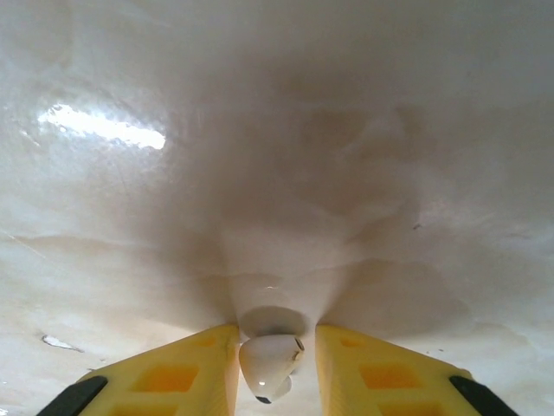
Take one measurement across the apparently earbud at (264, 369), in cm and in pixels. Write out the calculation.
Real size ≈ 1.5 cm
Opposite edges: (244, 375), (299, 361)
Apparent size = √((299 − 244)² + (375 − 361)²) = 57 px
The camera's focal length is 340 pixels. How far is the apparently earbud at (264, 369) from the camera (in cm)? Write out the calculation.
Distance from the camera = focal length × real size / apparent size = 340 × 1.5 / 57 = 8.9 cm
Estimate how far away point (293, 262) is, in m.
0.072
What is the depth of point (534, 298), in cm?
7.7
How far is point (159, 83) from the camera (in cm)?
4.9
